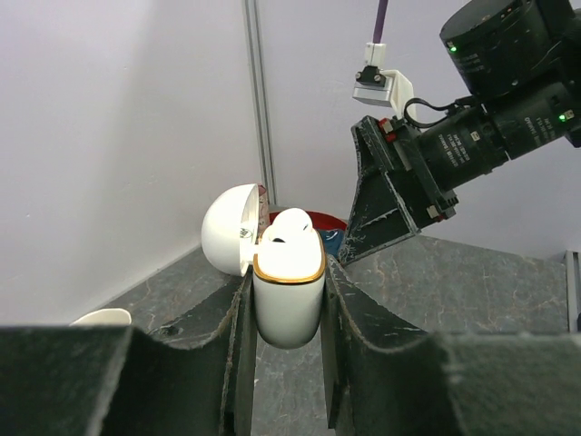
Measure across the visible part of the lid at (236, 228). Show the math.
Physical size ≈ 2.0 cm
Endpoints: (203, 225), (257, 230)
Apparent size = √((257 − 203)² + (230 − 225)²) = 54 px
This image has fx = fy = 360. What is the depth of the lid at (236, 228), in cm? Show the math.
Depth = focal length × physical size / apparent size = 360 × 2.0 / 54 = 13.3 cm
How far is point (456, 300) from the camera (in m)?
0.597
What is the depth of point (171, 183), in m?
0.777
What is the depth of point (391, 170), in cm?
27.2
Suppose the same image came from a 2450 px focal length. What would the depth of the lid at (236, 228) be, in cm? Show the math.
Depth = focal length × physical size / apparent size = 2450 × 2.0 / 54 = 90.7 cm
